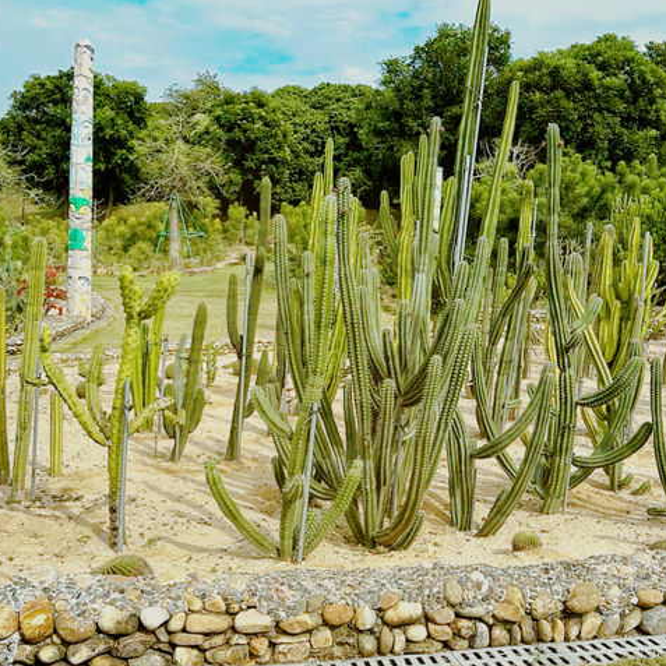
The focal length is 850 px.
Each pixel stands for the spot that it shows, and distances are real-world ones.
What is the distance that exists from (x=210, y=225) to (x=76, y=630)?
16.2m

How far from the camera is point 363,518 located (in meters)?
3.74

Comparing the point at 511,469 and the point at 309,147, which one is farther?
the point at 309,147

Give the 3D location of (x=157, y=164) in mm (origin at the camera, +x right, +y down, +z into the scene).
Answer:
(-4260, -4084, 20699)

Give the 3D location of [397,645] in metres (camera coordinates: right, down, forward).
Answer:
(0.22, 1.07, 2.88)

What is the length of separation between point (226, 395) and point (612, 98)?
57.5ft

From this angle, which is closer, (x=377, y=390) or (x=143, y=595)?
(x=143, y=595)

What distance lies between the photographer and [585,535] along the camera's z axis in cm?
398

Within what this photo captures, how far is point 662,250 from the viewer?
12120mm

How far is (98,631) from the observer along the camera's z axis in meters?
2.69

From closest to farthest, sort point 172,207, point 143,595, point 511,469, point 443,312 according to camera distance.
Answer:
point 143,595 < point 443,312 < point 511,469 < point 172,207

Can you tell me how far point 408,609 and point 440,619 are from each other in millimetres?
127

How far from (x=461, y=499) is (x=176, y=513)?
1371mm

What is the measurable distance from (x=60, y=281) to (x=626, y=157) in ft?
49.2

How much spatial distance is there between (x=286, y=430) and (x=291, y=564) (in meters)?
0.57

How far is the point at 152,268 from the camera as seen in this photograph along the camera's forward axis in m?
16.2

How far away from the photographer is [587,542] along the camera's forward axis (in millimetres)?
3881

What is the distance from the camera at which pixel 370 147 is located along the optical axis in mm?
24390

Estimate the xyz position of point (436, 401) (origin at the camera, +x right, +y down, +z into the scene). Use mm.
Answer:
(415, 275, 3408)

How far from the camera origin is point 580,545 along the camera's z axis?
3.84 metres

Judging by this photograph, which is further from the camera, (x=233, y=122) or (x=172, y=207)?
(x=233, y=122)

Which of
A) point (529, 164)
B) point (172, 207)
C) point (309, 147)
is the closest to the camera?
point (172, 207)

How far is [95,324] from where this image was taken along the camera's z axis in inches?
421
